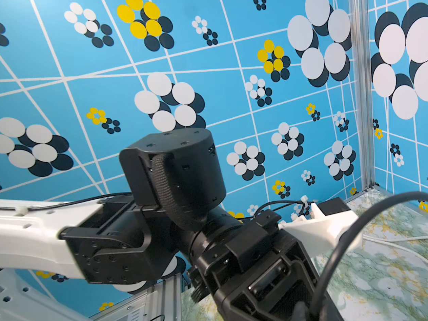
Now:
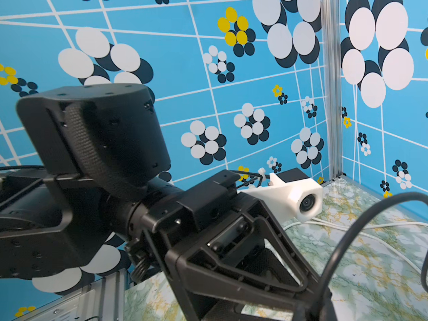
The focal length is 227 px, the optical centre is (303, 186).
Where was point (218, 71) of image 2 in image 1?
[257, 97]
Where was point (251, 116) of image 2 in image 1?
[287, 134]
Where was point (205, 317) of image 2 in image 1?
moved
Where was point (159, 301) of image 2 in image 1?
[210, 304]
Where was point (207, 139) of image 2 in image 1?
[249, 157]
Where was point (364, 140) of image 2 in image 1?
[397, 151]
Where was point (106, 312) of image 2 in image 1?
[167, 311]
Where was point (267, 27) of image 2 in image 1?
[301, 53]
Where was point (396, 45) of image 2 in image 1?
[427, 58]
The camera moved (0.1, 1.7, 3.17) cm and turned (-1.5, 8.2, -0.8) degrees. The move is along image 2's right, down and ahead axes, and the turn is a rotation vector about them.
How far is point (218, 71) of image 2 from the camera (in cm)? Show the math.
In image 1: (257, 97)
Lens distortion: small, but non-square pixels can throw off triangulation
Estimated depth ~ 57.0 cm
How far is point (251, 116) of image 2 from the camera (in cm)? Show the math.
In image 1: (287, 134)
Lens distortion: small, but non-square pixels can throw off triangulation
Estimated depth ~ 65.7 cm
